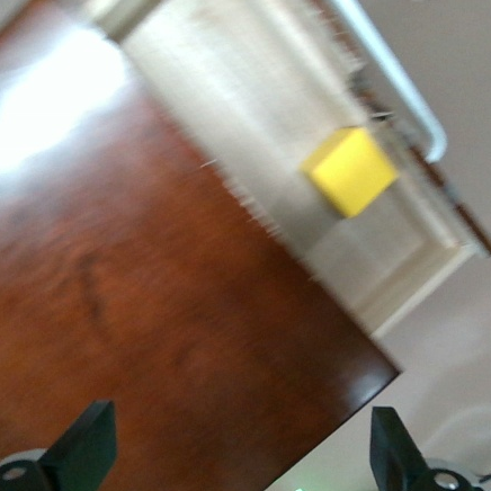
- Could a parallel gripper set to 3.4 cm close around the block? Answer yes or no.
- No
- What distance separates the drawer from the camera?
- In this image, the depth of the drawer is roughly 35.4 cm.
